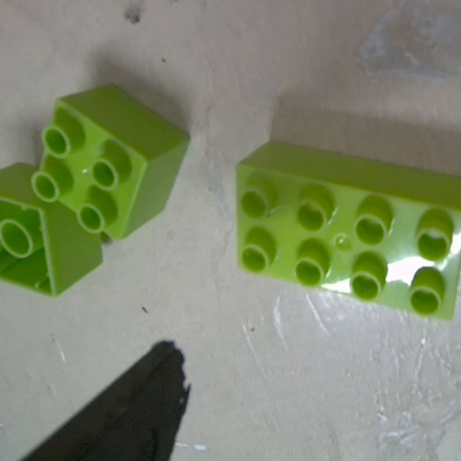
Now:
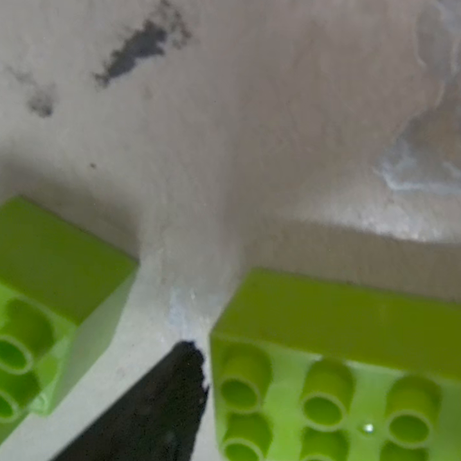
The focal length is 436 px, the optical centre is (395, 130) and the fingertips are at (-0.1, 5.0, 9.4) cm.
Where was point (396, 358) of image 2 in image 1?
[363, 184]
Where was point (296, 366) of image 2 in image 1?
[294, 190]
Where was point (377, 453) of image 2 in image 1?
[350, 266]
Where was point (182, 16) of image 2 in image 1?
out of view
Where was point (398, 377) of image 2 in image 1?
[364, 196]
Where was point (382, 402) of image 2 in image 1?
[353, 218]
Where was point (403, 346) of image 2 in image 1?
[370, 182]
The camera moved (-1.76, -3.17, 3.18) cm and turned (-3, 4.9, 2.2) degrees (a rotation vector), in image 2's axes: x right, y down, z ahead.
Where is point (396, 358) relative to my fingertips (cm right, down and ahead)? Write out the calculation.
Match in image 1: (363, 184)
Lens distortion: small
With the camera's turn undone = (363, 184) rotated by (3, -4.9, -2.2) degrees = (327, 163)
Shift in y = 163 - 358 = -195 px
Pixels from centre = 163 - 130 = 33 px
Depth = (focal length × move down - pixels from centre × move ahead) / shift = (436 × (-3.17) - 33 × 3.18) / (-195) = (-1382.12 - 104.94) / (-195) = -1487.06 / (-195) = 7.6 cm
Right of the camera ≈ 0.0 cm
Down from the camera ≈ 3.7 cm
Offset = (right, down, depth) - fingertips = (0.0, 3.7, 7.6) - (-0.1, 5.0, 9.4) = (0.1, -1.3, -1.8) cm
Would the fingertips close on that exact spot? no
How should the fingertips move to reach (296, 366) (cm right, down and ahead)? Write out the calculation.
Match in image 1: (294, 190)
Lens distortion: small
With the camera's turn undone = (294, 190) rotated by (3, -4.9, -2.2) degrees = (257, 173)
Shift in y = 173 - 366 = -193 px
Pixels from centre = 173 - 130 = 43 px
Depth = (focal length × move down - pixels from centre × move ahead) / shift = (436 × (-3.17) - 43 × 3.18) / (-193) = (-1382.12 - 136.74) / (-193) = -1518.86 / (-193) = 7.9 cm
Right of the camera ≈ -1.8 cm
Down from the camera ≈ 4.0 cm
Offset = (right, down, depth) - fingertips = (-1.8, 4.0, 7.9) - (-0.1, 5.0, 9.4) = (-1.7, -1.0, -1.5) cm
Would the fingertips close on that exact spot? maybe
